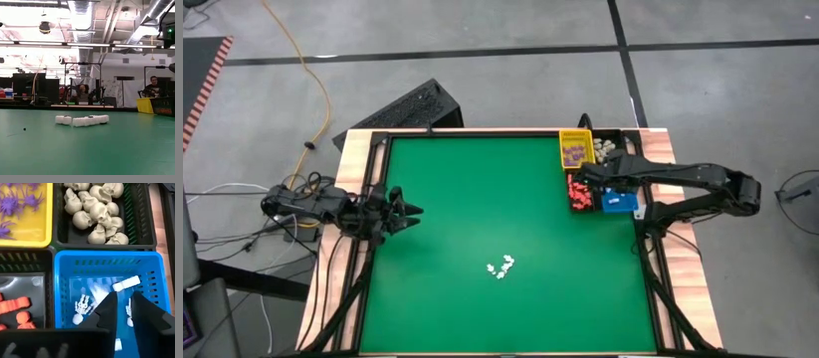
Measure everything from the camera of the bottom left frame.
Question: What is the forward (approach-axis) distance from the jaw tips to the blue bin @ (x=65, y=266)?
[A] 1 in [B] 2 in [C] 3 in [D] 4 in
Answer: B

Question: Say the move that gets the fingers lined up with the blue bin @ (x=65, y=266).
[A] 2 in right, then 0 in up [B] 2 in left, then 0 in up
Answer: B

